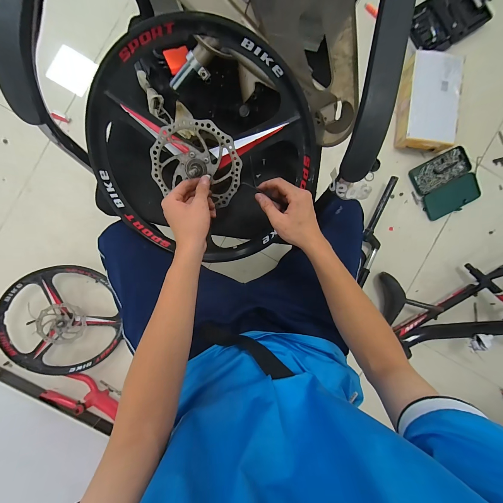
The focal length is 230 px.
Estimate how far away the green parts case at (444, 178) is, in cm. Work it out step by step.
Edges: (414, 190), (471, 164)
Real span ≈ 26.9 cm
Span in pixels = √((471 − 414)² + (190 − 164)²) = 63 px
Depth = focal length × real span / span in pixels = 230 × 26.9 / 63 = 98.2 cm
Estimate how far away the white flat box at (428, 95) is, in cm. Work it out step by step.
Edges: (433, 51), (422, 150)
Real span ≈ 40.1 cm
Span in pixels = √((433 − 422)² + (150 − 51)²) = 100 px
Depth = focal length × real span / span in pixels = 230 × 40.1 / 100 = 92.2 cm
